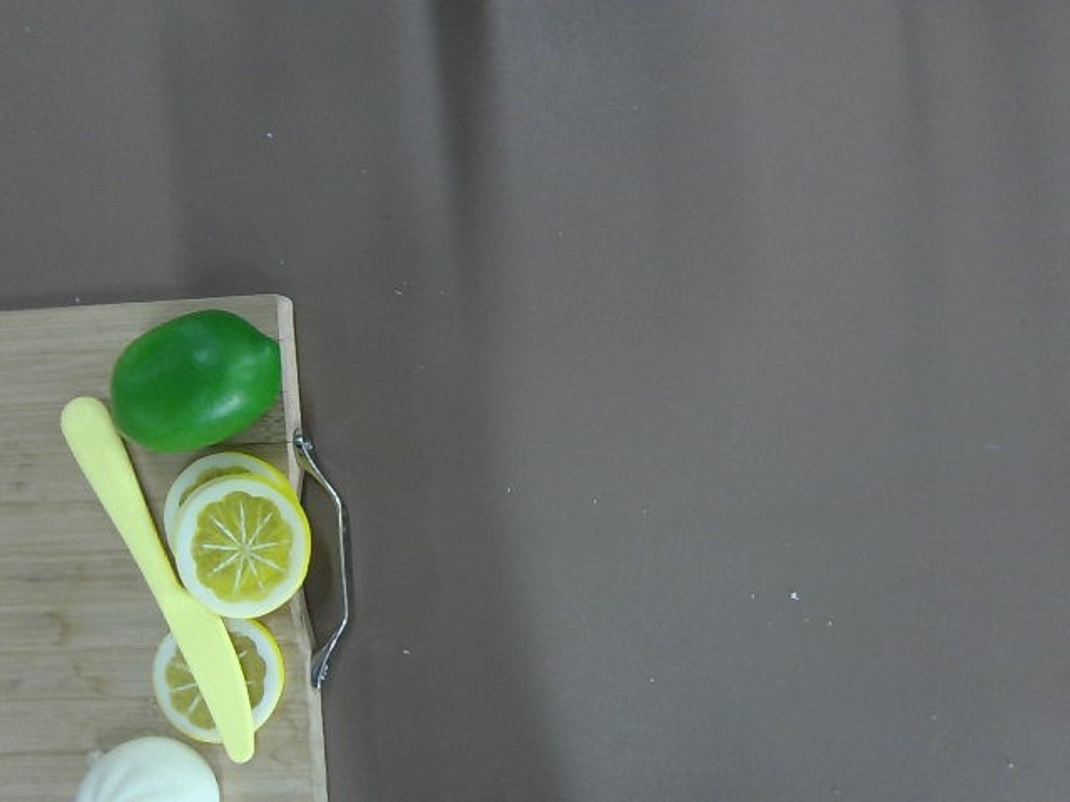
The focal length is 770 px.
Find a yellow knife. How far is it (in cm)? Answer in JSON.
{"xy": [198, 630], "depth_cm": 33.2}
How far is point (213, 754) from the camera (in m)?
0.344
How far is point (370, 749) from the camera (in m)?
0.357
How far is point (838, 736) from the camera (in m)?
0.346
